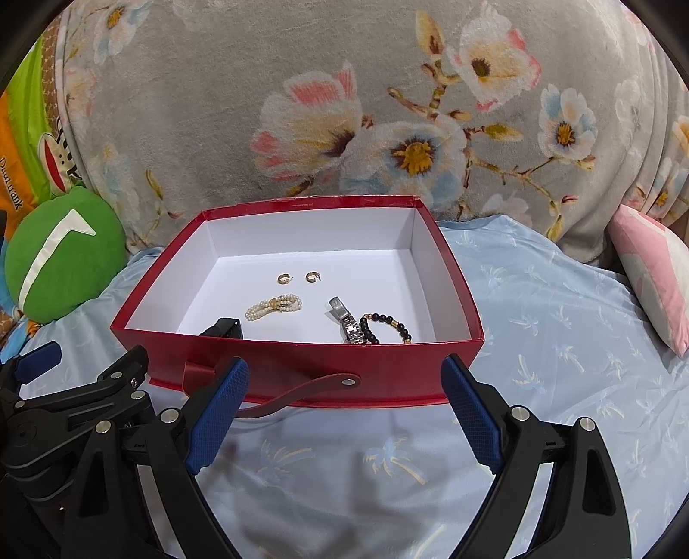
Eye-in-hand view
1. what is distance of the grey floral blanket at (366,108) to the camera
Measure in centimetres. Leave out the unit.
32.6
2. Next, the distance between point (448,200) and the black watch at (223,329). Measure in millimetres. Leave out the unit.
421
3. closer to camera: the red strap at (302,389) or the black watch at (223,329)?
red strap
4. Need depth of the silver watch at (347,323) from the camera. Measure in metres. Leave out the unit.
0.286
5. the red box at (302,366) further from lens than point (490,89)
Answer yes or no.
No
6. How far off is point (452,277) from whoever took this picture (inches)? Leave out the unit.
9.2
